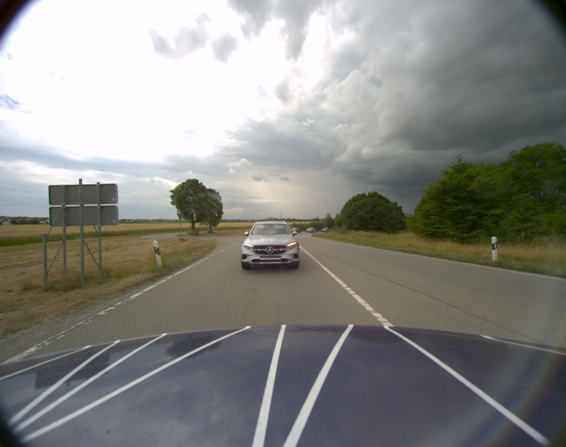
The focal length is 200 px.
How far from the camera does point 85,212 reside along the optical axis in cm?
589

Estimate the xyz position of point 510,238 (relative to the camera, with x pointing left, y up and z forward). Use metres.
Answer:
(-13.07, -0.75, 11.46)

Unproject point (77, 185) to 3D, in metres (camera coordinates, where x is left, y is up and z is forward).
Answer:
(5.46, 1.05, 5.26)

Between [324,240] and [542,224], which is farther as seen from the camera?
[324,240]

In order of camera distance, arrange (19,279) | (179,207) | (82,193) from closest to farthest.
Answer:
(82,193) → (19,279) → (179,207)

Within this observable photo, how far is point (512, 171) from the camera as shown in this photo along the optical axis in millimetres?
16614

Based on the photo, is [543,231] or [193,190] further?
[193,190]

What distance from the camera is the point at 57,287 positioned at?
5.74 meters

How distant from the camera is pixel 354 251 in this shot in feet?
38.4

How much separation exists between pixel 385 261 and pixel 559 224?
39.8ft

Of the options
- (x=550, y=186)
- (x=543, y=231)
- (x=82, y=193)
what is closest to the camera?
(x=82, y=193)

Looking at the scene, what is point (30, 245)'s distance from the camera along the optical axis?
16.0 m

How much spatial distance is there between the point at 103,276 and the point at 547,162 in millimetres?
31183

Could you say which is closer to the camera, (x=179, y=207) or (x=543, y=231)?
(x=543, y=231)

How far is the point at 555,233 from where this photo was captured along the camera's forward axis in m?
11.7

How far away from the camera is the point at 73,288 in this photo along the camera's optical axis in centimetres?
553

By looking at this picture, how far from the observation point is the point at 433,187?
16.0 metres

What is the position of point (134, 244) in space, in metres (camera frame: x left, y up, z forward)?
(13.14, -1.64, 17.42)

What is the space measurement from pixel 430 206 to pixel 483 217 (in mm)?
3719

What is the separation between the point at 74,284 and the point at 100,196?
258 cm

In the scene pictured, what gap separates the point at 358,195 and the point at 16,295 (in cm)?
4585

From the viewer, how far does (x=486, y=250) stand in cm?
888

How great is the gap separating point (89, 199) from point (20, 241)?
19.1 m
